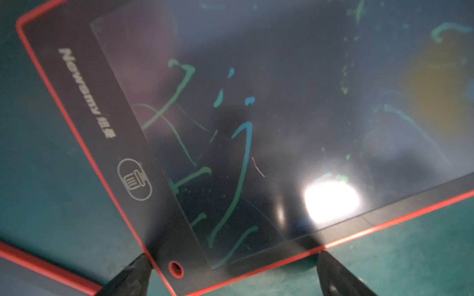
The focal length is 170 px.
the straight tablet at [256, 115] horizontal offset from tool tip ... right 1.0 centimetres
approach-axis distance from the fingertips to the straight tablet at [256, 115] ... 1.4 centimetres
